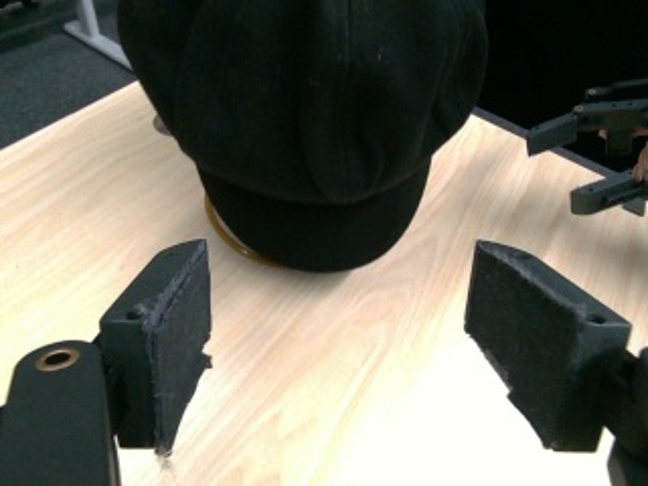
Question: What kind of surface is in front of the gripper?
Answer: A light wood-grain tabletop

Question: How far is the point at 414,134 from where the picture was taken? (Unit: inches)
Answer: 9.0

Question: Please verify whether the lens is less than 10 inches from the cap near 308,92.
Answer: Yes

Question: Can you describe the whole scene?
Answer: A black cap rests on a pale wood-grain table, with the curved edge of something orange-brown showing beneath it. The two dark jaws of a gripper are open in the foreground, and part of another black gripper-like device is visible at the right. Beyond the table there is a dark grey floor at the upper left and a black area at the upper right.

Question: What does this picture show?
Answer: A black cap with a short brim sits on a light wooden table, in front of the open black jaws of a gripper.

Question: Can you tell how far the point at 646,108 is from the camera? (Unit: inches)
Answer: 13.3

